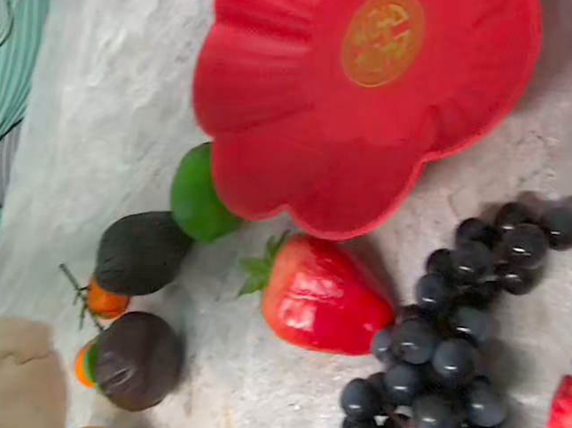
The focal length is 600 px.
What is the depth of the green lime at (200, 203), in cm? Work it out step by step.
Physical size ≈ 5.7 cm
Opposite edges: (182, 158), (215, 239)
Apparent size = √((215 - 182)² + (239 - 158)²) = 87 px
Depth = focal length × physical size / apparent size = 600 × 5.7 / 87 = 39.3 cm
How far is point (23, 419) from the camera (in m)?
0.209
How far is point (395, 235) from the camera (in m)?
0.335
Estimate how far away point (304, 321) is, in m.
0.313
